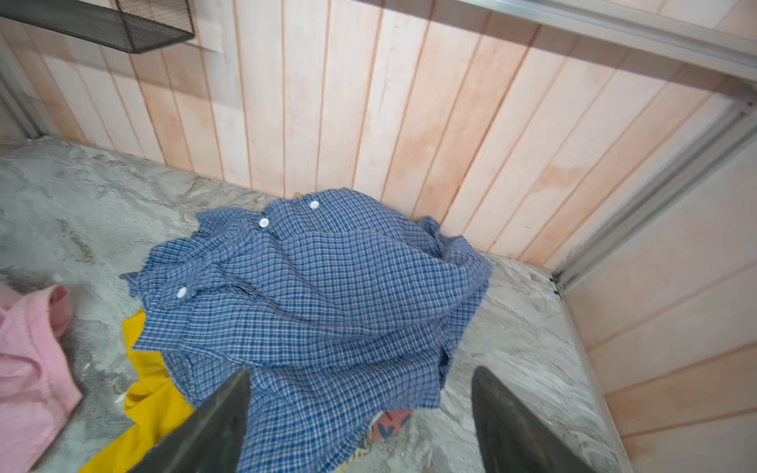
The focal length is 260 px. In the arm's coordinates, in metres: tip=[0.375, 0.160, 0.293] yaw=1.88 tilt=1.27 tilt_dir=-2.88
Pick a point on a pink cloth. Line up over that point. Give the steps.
Pink cloth: pixel (53, 395)
Spot straight below the gripper: (327, 461)
Error right in the image ≈ -0.301 m
Error up in the image ≈ 0.061 m
Image right, in the arm's axes = (cos(yaw), sin(yaw)) = (cos(1.88), sin(1.88)) = (-0.304, 0.953)
Image up, in the arm's axes = (-sin(yaw), cos(yaw)) = (-0.953, -0.304)
Move = error right × image right + error up × image up = -0.301 × (-0.304, 0.953) + 0.061 × (-0.953, -0.304) = (0.033, -0.305) m
New position = tip + move = (0.375, 0.160) + (0.033, -0.305) = (0.408, -0.145) m
Distance to move = √(0.033² + (-0.305)²) = 0.307 m
Lined up to begin with (within 0.02 m)? 0.307 ≥ 0.02, so no
